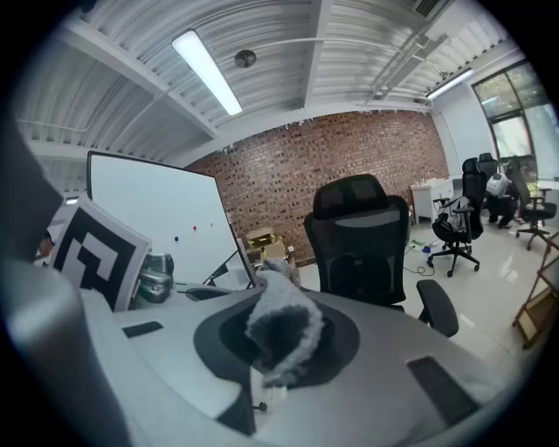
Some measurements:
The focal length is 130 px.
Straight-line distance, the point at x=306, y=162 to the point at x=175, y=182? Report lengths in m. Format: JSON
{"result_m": 1.780}

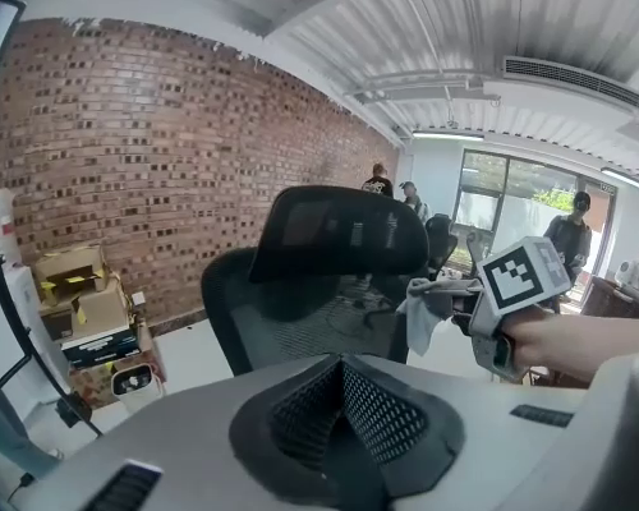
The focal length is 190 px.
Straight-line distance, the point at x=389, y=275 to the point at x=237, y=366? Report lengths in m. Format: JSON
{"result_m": 0.361}

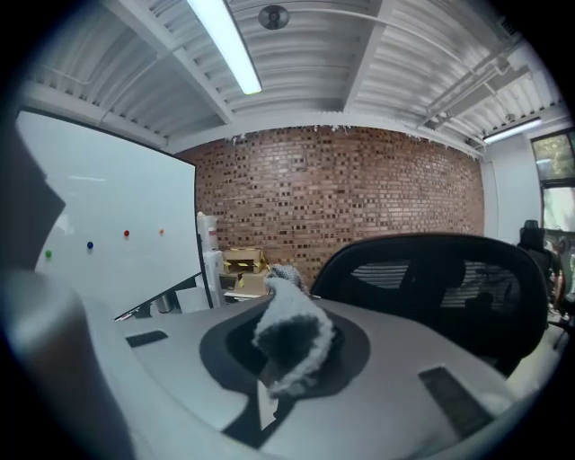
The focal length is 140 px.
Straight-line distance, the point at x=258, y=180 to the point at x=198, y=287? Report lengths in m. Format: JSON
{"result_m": 1.570}

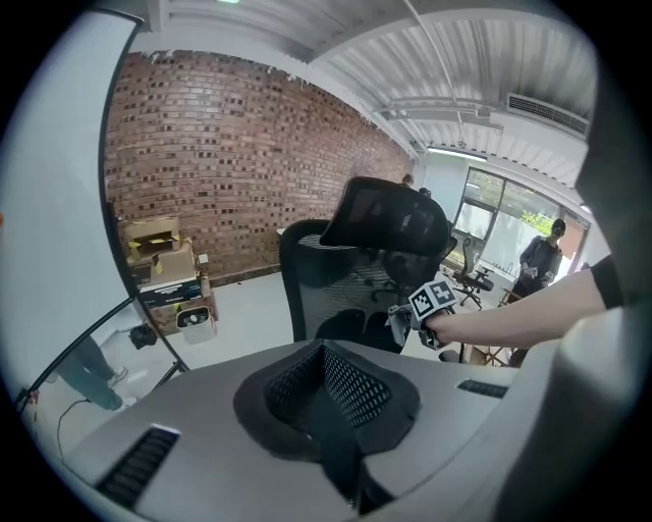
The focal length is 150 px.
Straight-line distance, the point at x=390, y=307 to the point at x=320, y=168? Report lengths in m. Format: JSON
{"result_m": 1.875}

